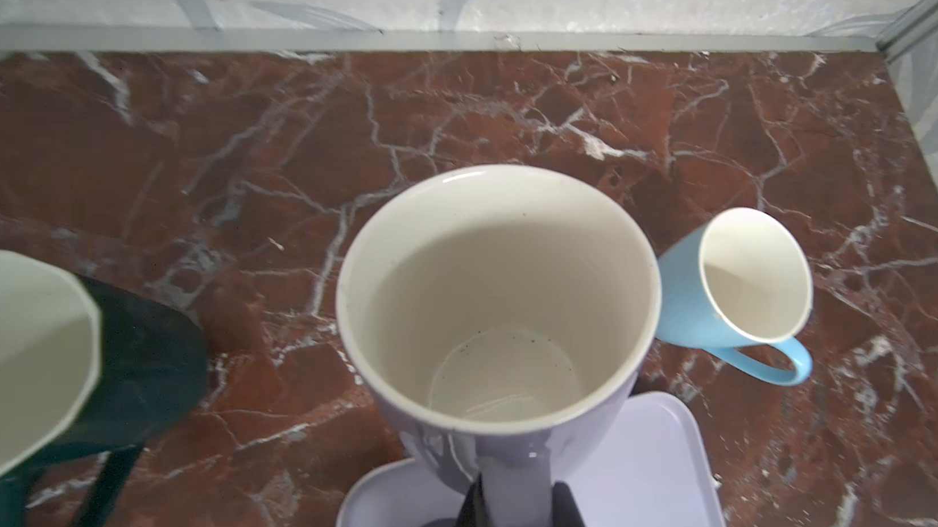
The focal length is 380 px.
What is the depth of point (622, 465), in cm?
29.8
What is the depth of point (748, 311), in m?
0.28
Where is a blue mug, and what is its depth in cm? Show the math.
Location: (735, 271)
Edges: (733, 366), (738, 208)
Size in the image = sqrt((738 - 733)**2 + (366 - 208)**2) = 158 px
Actual size ~ 11.8 cm
Distance = focal length * actual size / size in the image = 380 * 11.8 / 158 = 28.4 cm
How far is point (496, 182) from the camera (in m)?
0.13
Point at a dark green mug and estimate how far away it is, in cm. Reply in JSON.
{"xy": [124, 385], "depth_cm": 16.6}
